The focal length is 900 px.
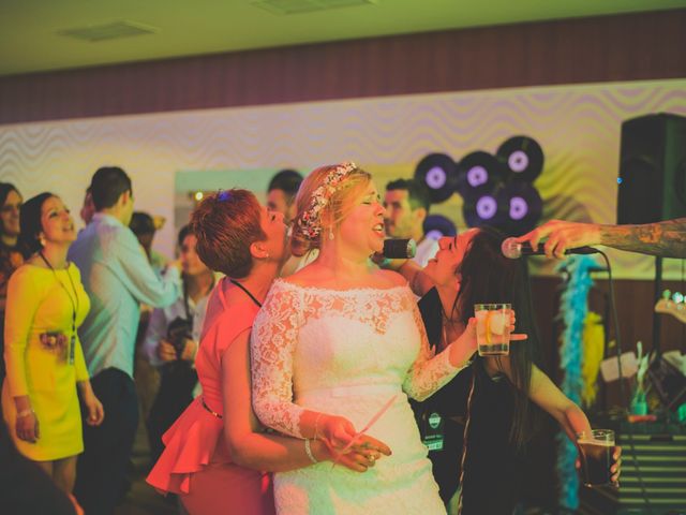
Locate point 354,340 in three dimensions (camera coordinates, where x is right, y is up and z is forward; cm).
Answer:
(3, -22, 233)

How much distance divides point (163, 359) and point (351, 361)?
3054 mm

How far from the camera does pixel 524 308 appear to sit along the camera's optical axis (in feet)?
9.68

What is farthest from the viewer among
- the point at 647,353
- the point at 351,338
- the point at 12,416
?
the point at 647,353

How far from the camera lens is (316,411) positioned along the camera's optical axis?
7.50 ft

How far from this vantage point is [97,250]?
4590 millimetres

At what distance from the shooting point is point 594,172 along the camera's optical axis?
19.7 ft

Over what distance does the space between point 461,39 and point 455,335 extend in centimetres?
393

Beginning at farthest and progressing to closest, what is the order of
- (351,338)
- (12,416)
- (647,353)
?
(647,353)
(12,416)
(351,338)

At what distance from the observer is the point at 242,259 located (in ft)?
8.82

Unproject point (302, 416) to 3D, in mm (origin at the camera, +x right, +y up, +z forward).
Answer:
(-100, -395, 2232)

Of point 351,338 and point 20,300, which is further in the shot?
point 20,300

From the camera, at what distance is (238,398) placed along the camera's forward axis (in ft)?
7.81

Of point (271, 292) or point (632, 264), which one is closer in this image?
point (271, 292)

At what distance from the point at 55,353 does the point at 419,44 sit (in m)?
3.74

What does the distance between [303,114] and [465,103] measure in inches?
53.3

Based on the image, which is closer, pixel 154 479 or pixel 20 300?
pixel 154 479

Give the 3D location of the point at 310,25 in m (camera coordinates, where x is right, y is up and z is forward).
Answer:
(-0.24, 1.68, 6.51)

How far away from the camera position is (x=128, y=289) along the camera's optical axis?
465 centimetres

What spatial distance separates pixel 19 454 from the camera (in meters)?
1.31

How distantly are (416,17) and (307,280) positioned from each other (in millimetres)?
4178

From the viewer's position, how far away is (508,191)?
5.96 meters

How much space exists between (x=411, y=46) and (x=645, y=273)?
2360 millimetres
